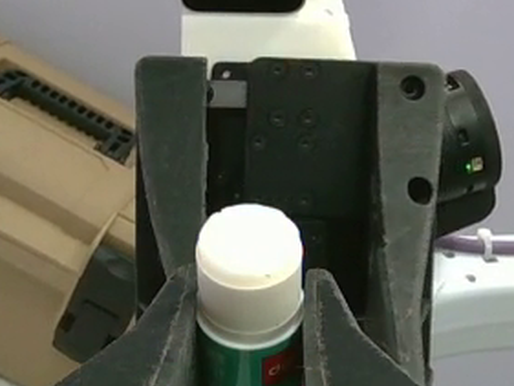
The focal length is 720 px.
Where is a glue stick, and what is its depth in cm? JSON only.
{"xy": [249, 255], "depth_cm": 11.6}
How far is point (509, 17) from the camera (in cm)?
70.9
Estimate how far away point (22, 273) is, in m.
0.593
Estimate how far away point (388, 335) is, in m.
0.178
